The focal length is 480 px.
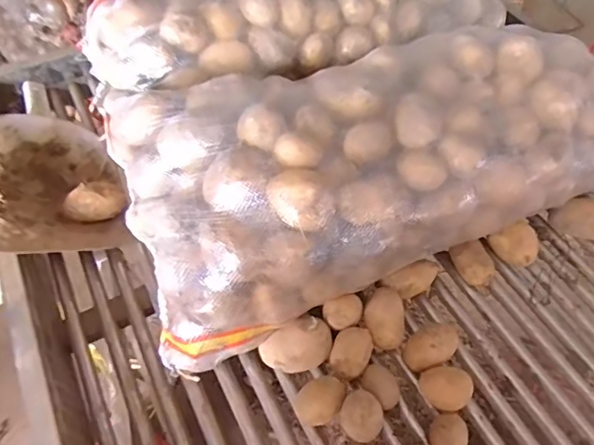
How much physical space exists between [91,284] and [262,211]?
0.333 meters

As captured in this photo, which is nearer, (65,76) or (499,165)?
(499,165)

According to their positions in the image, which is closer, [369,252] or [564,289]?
[369,252]

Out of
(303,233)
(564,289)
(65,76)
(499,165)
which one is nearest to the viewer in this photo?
(303,233)

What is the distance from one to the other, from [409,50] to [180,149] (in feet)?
1.058

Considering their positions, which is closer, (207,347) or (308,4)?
(207,347)

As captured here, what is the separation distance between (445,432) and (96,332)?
46.1 centimetres

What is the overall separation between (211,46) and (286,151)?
25.4 centimetres

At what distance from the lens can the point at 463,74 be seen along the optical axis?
0.578m

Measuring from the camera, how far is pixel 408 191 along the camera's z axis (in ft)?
1.748

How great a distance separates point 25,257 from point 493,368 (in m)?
0.606

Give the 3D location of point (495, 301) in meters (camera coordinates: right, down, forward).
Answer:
(0.273, 0.109, 0.632)

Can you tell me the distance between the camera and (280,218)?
1.628ft

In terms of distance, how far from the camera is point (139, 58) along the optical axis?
65.3cm

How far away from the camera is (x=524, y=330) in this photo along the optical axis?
610 mm

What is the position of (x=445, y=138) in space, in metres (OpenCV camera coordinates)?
(0.174, -0.099, 0.542)

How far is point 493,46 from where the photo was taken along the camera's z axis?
0.592 m

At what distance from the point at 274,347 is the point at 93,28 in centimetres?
49.0

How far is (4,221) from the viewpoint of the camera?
683 millimetres

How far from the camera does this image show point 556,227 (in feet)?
2.207

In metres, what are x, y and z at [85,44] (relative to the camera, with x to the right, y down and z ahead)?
(-0.286, -0.245, 0.698)

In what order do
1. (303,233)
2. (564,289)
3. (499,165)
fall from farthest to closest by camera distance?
(564,289), (499,165), (303,233)

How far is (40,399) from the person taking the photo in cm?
55.5
